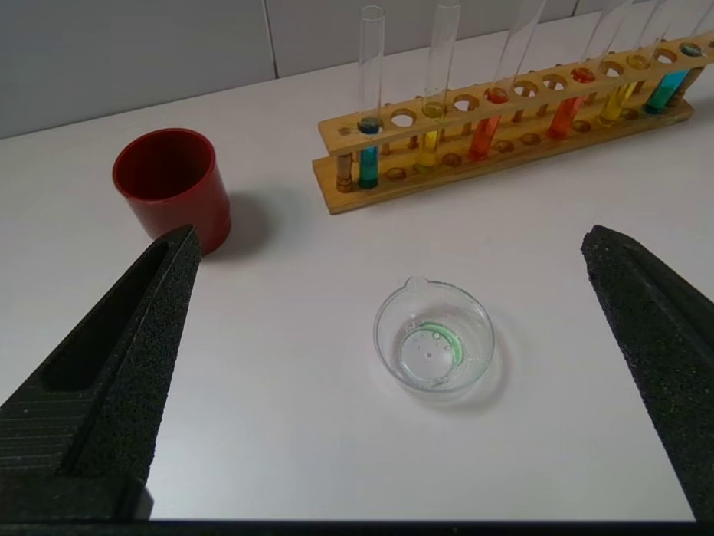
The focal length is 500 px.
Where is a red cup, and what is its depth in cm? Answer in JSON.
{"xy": [167, 174], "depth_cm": 44.9}
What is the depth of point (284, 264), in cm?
44.4
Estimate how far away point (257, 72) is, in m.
0.578
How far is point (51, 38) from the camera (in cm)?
47.5
